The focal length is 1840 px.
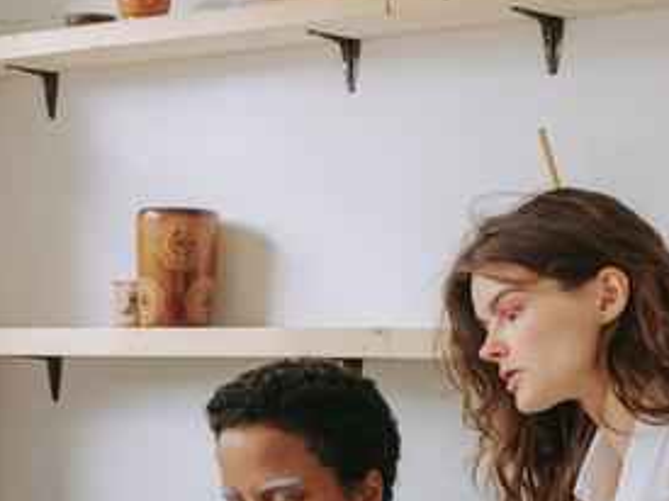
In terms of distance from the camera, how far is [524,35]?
2796mm

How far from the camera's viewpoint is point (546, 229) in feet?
6.11

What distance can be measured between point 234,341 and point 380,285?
25 centimetres

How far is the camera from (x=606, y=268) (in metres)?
1.85

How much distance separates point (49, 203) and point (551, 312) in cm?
163

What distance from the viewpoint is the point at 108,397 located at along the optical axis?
3219mm

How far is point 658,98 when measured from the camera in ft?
8.75

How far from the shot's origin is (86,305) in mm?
3247

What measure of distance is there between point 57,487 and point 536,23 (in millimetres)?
1210

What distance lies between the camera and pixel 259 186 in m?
3.05

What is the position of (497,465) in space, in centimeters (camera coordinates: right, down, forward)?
(18, 24, 209)

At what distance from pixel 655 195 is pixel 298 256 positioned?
62cm

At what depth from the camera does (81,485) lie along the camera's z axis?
3.25 m

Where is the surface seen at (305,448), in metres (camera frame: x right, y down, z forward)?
(-0.03, 0.23, 2.15)

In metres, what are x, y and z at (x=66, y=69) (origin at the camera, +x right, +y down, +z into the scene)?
(-0.47, -0.32, 3.26)

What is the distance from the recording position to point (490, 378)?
2015mm

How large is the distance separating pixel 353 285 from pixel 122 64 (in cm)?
61

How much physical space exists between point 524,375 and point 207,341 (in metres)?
1.08
